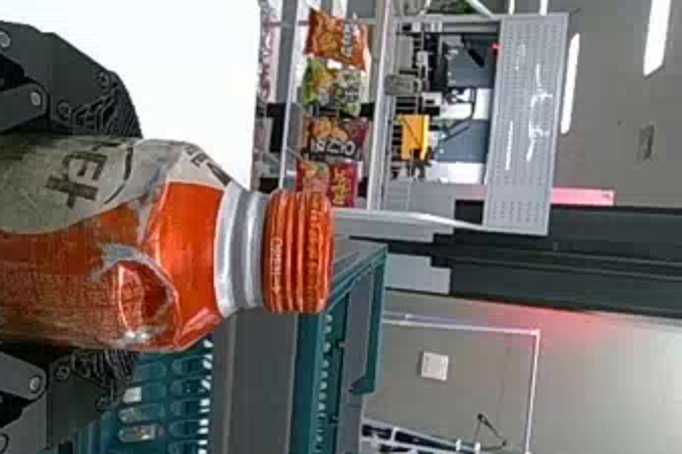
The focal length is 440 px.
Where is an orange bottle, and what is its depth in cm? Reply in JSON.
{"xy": [111, 247], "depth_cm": 11.5}
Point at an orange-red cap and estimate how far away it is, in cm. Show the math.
Location: (301, 220)
Edges: (298, 192), (298, 311)
Span in pixels = 311 - 192 = 119 px
True span ≈ 3.7 cm
Depth = focal length * true span / span in pixels = 440 * 3.7 / 119 = 13.7 cm
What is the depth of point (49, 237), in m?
0.118
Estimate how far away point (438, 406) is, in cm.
216.8
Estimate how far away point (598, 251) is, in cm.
130.2
